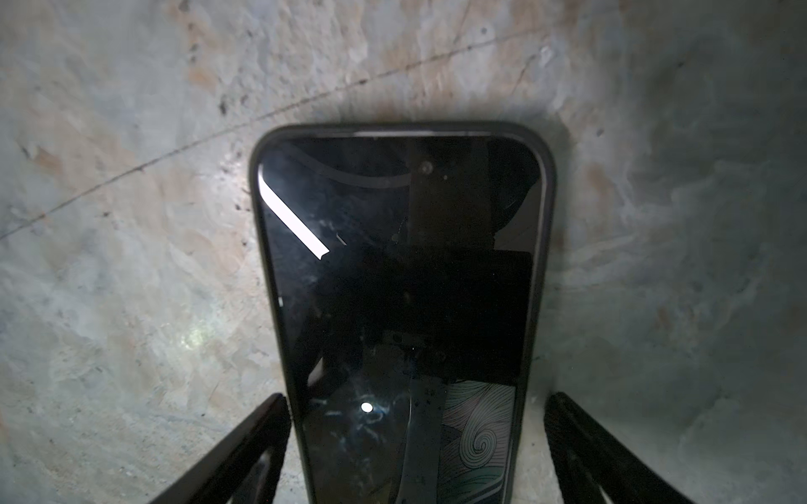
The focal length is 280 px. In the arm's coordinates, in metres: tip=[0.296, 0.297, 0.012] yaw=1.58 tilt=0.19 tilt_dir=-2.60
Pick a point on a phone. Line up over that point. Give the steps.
Phone: pixel (421, 426)
Where the gripper would land: (411, 410)
Gap right in the picture ≈ 0.003 m
Gap up in the picture ≈ -0.003 m
Picture right, in the arm's axes = (cos(yaw), sin(yaw)) = (cos(1.58), sin(1.58)) = (-0.009, 1.000)
Picture up, in the arm's axes = (-sin(yaw), cos(yaw)) = (-1.000, -0.009)
Move = gap right × picture right + gap up × picture up = 0.003 × (-0.009, 1.000) + (-0.003) × (-1.000, -0.009) = (0.003, 0.003) m
Goal = tip + move = (0.296, 0.297) + (0.003, 0.003) = (0.299, 0.300) m
Distance to move = √(0.003² + 0.003²) = 0.004 m
Lined up before moving (within 0.02 m)? 0.004 < 0.02, so yes
